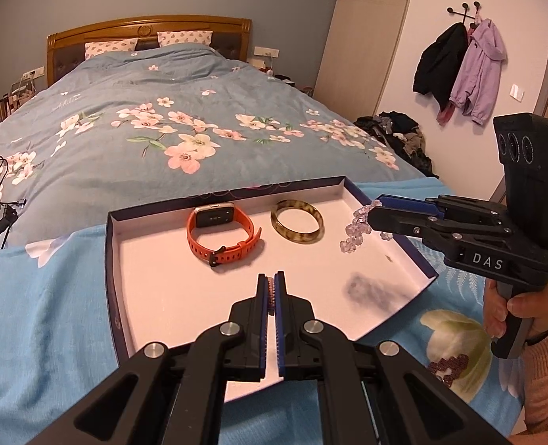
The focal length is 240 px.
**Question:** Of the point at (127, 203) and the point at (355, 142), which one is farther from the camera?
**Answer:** It's the point at (355, 142).

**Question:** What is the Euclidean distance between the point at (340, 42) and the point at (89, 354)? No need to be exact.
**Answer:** Around 267 centimetres.

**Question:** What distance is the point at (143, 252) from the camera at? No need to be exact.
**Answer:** I'd estimate 21 centimetres.

